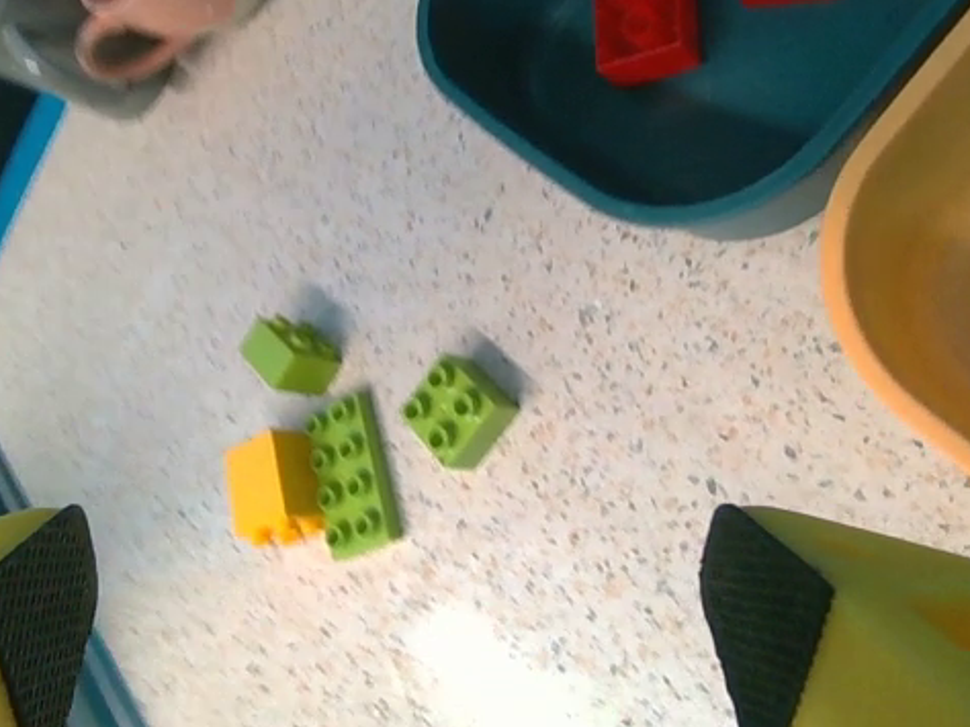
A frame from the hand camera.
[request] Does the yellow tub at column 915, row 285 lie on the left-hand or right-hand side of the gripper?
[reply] Right.
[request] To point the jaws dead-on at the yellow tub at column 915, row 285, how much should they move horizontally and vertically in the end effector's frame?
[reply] Right 146 mm; down 35 mm.
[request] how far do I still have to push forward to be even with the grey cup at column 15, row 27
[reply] About 382 mm.
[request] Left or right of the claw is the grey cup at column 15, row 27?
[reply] Left.
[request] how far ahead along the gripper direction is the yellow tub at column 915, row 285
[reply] About 127 mm.
